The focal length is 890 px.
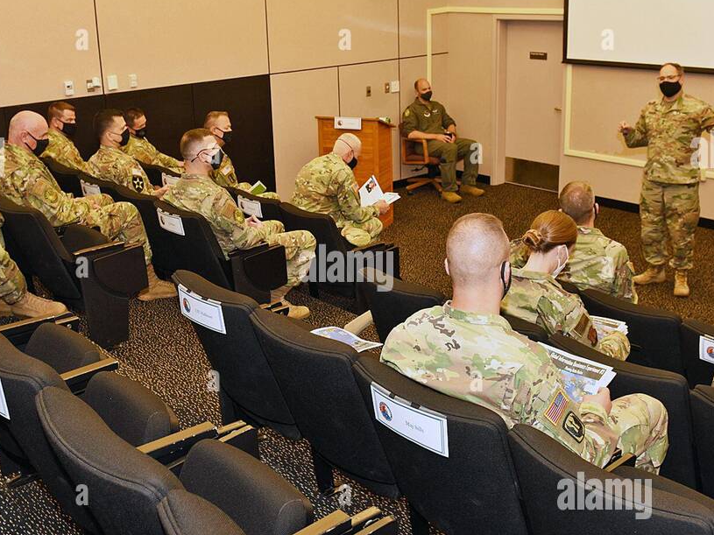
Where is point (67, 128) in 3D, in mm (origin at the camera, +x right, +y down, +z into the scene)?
(-2240, -1074, 6933)

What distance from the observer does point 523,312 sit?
3.46 metres

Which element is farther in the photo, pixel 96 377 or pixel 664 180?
pixel 664 180

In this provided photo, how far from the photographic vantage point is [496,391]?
2.41m

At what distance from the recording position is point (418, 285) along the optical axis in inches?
137

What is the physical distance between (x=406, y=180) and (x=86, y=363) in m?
7.06

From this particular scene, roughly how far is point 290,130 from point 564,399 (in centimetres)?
694

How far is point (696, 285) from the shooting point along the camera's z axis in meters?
6.35

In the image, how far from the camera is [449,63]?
33.5ft

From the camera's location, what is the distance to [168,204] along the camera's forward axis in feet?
16.4

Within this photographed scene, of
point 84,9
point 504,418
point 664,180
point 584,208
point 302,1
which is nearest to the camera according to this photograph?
point 504,418

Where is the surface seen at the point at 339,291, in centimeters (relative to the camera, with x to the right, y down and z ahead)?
(-11, 15, 570)

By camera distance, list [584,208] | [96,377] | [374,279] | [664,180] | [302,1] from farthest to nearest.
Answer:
[302,1]
[664,180]
[584,208]
[374,279]
[96,377]

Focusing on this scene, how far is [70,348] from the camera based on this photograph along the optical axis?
318 centimetres

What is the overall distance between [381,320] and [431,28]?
6960 mm

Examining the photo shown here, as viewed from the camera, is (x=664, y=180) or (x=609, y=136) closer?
(x=664, y=180)

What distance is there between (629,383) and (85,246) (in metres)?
3.38

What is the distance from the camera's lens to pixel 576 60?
8588mm

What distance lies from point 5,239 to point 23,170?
1.44ft

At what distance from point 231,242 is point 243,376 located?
2102 millimetres

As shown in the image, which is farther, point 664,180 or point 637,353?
point 664,180

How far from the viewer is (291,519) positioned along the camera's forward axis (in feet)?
7.15

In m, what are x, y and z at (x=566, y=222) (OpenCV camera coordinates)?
(0.81, -0.17, 3.50)
